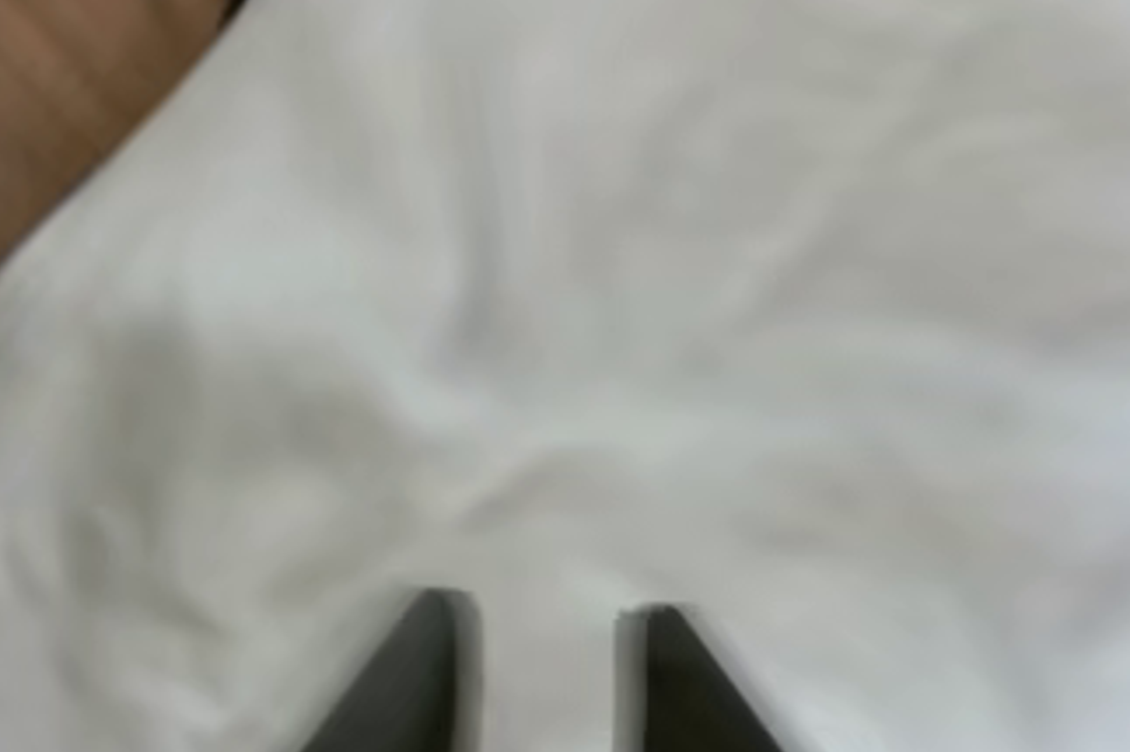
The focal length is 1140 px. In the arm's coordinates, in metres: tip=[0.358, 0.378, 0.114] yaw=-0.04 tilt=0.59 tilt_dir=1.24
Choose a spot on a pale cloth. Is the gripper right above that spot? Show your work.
Pale cloth: pixel (883, 204)
Where the gripper would land: (442, 503)
Error right in the image ≈ 0.080 m
Error up in the image ≈ 0.053 m
Image right, in the arm's axes = (cos(yaw), sin(yaw)) = (cos(-0.04), sin(-0.04)) = (0.999, -0.040)
Image up, in the arm's axes = (-sin(yaw), cos(yaw)) = (0.040, 0.999)
Move = error right × image right + error up × image up = 0.080 × (0.999, -0.040) + 0.053 × (0.040, 0.999) = (0.082, 0.050) m
Target = tip + move = (0.358, 0.378) + (0.082, 0.050) = (0.440, 0.428) m
Distance to move = √(0.082² + 0.050²) = 0.096 m
Lined up (within 0.02 m)? 0.096 ≥ 0.02, so no
